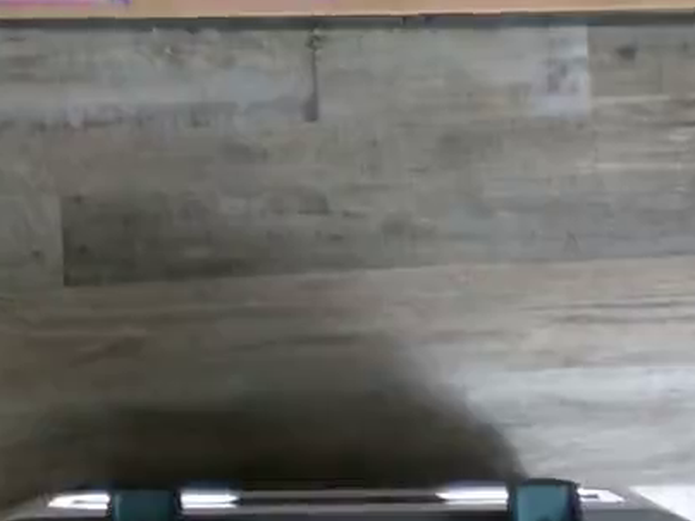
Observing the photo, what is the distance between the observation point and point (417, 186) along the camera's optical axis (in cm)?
97.6

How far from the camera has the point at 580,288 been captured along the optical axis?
978 mm

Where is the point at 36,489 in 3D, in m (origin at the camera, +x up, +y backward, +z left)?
(-0.205, -0.939, 0.279)

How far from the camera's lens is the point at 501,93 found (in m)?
0.987

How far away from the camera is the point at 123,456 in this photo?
0.944m

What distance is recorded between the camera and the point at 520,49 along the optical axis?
39.03 inches

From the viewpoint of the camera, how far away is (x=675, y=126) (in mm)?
995

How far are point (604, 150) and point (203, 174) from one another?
1.251 feet

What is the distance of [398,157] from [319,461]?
292mm

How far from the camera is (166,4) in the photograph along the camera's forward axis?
904 millimetres

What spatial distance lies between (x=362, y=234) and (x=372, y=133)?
0.097m

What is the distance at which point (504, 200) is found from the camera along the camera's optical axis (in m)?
0.980

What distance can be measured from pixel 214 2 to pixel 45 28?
17.6 cm

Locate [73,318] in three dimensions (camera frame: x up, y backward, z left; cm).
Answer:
(-5.3, -95.0, 25.1)

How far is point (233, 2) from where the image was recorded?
0.906 meters

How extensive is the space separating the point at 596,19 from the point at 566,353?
32.1 cm

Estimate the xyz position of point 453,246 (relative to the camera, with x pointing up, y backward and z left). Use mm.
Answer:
(13, -974, -100)

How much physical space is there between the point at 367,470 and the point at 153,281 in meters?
0.262
